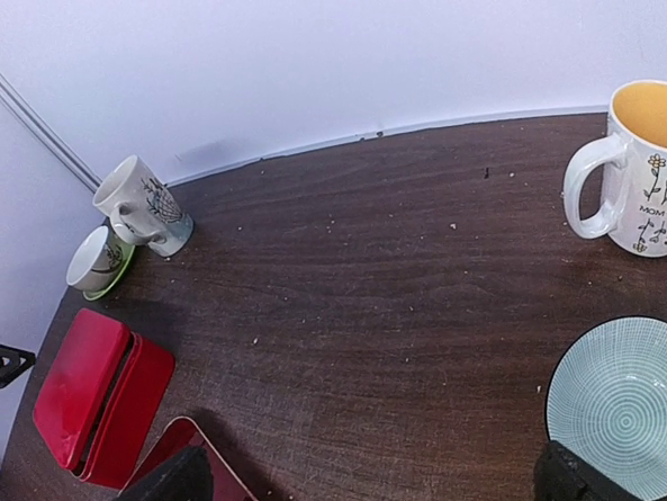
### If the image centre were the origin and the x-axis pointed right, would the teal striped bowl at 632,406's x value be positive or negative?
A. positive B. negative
A

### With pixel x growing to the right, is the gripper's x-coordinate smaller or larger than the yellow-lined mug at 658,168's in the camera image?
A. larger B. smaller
B

